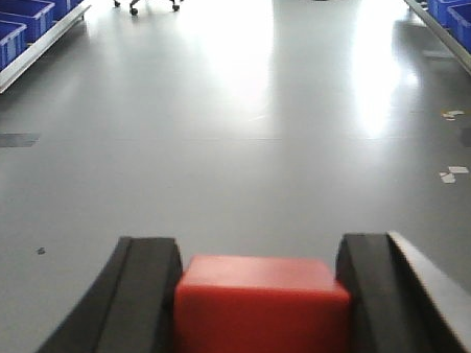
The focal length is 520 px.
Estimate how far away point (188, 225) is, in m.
1.778
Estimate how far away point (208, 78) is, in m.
2.985
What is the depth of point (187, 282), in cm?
9.5
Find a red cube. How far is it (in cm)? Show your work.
Location: (262, 323)
Endpoints: (174, 326), (348, 326)
Apparent size = 348 - 174 = 174 px
Real size: about 3.1 cm
Distance from the camera = focal length * real size / apparent size = 520 * 3.1 / 174 = 9.3 cm
